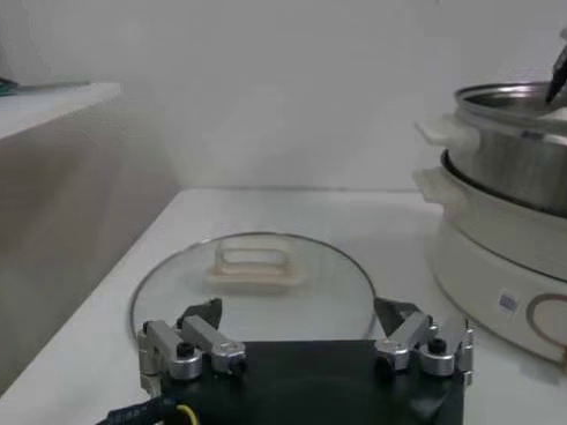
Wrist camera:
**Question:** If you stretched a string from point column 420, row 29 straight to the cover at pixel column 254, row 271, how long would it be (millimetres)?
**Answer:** 481

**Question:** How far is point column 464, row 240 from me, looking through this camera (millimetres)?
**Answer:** 389

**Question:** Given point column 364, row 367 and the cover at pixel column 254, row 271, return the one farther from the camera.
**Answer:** cover at pixel column 254, row 271

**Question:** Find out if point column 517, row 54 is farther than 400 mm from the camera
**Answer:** yep

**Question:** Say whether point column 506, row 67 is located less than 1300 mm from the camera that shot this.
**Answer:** yep

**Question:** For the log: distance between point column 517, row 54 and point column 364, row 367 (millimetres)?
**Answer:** 665

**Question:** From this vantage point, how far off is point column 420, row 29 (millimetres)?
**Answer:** 616

